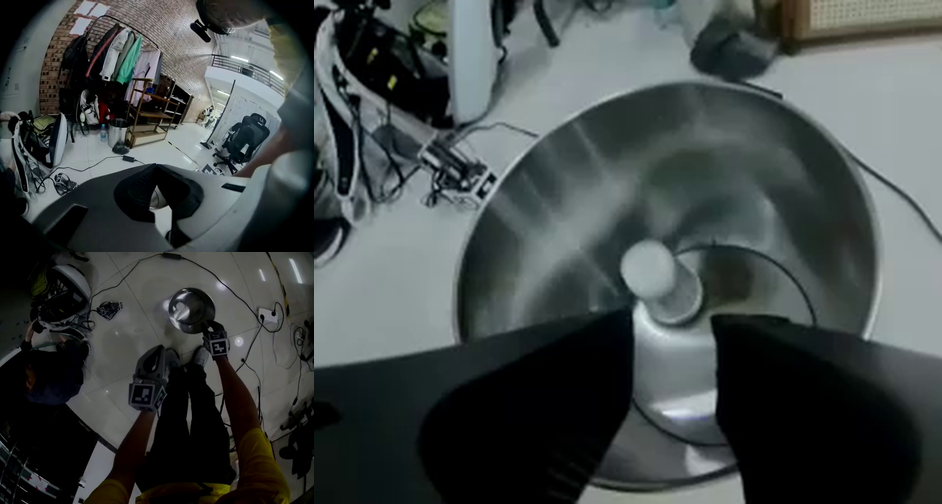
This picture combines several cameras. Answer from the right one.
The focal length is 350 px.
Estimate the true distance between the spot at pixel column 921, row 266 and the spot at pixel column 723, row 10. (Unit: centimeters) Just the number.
56.8

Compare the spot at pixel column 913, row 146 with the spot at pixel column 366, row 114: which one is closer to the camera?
spot at pixel column 913, row 146

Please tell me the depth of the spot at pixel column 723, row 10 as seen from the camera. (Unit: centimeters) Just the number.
54.8

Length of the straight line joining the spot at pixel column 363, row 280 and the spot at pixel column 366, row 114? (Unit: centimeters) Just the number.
37.3

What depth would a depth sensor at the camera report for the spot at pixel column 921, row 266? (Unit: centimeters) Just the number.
34.5

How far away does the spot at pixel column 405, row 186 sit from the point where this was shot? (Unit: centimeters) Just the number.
78.9

